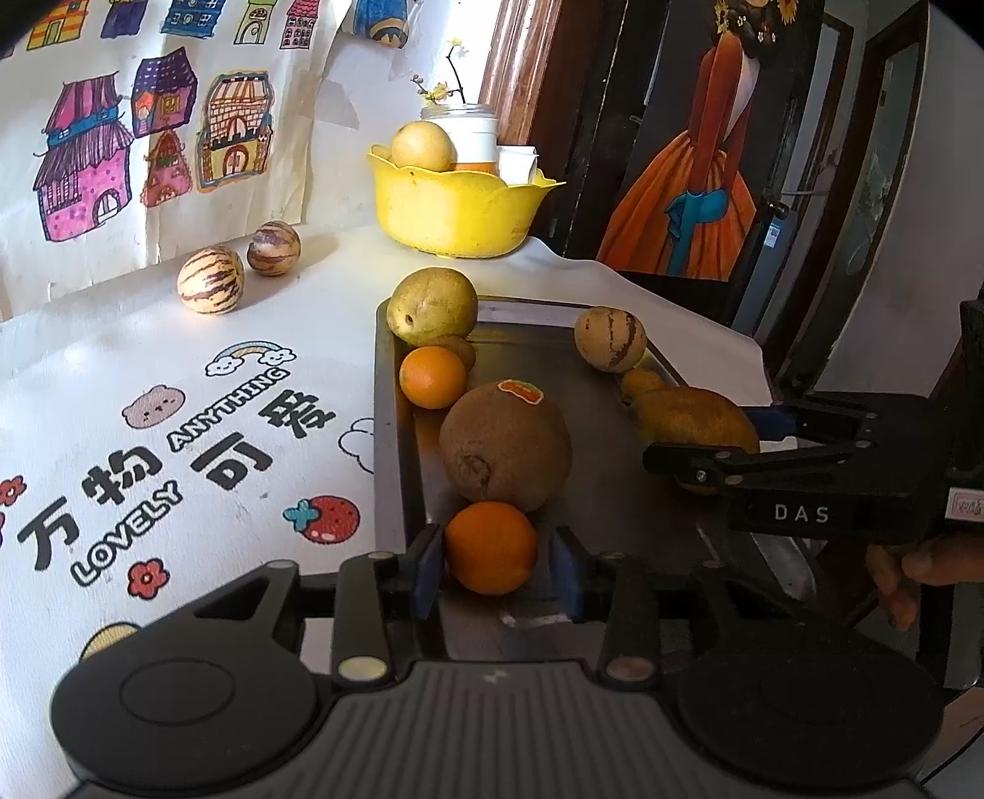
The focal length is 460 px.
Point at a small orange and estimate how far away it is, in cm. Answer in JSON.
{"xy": [490, 542], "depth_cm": 14.2}
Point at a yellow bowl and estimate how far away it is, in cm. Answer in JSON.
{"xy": [456, 214], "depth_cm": 39.7}
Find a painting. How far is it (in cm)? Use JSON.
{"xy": [237, 128], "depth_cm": 27.2}
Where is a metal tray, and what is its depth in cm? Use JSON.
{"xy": [620, 509], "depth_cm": 21.4}
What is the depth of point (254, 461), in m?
0.19
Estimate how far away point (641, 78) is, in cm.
61.1
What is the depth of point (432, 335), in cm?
26.9
